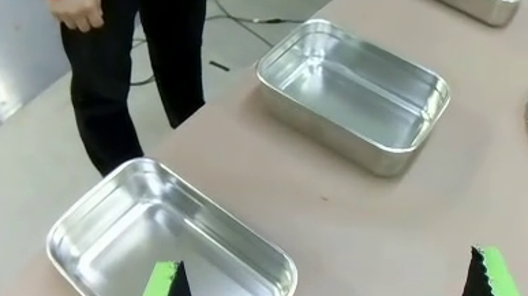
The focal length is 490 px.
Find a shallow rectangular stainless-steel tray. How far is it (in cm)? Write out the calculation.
Location: (371, 105)
Opposite edges: (273, 48), (427, 136)
Size in pixels = √((427 - 273)² + (136 - 48)²) = 177 px
Actual size ≈ 18.8 cm
Distance from the camera = focal length · actual size / size in pixels = 490 · 18.8 / 177 = 52.0 cm
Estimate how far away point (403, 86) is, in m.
0.539
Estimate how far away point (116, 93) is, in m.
1.081
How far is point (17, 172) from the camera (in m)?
1.417
